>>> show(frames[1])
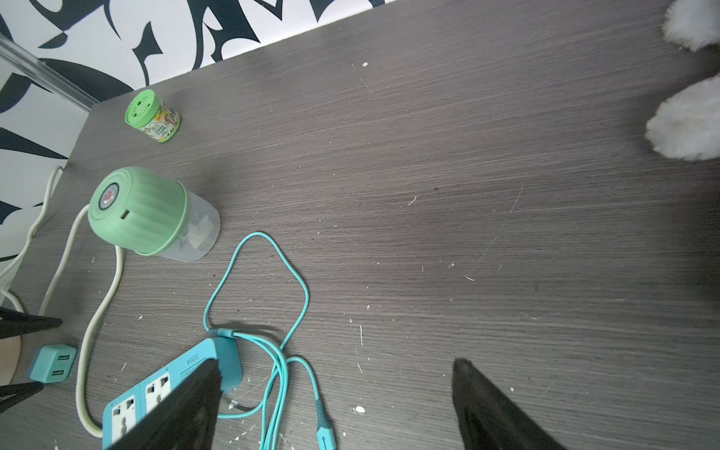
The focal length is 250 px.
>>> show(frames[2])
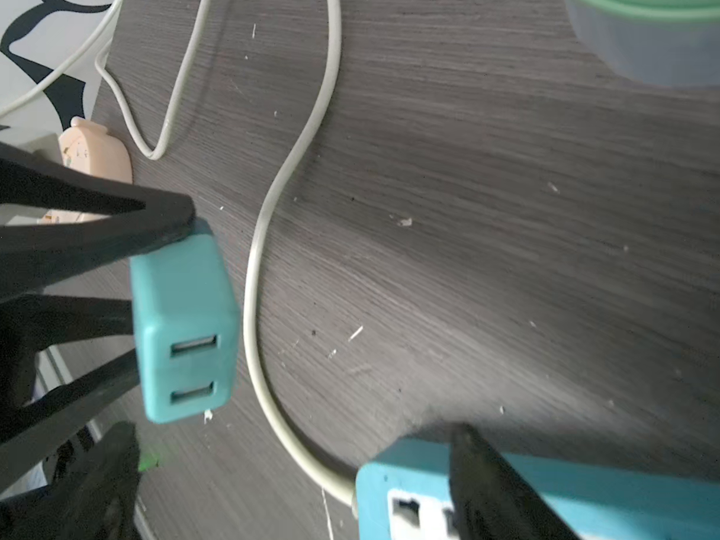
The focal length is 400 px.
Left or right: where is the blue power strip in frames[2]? Right
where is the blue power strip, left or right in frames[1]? Left
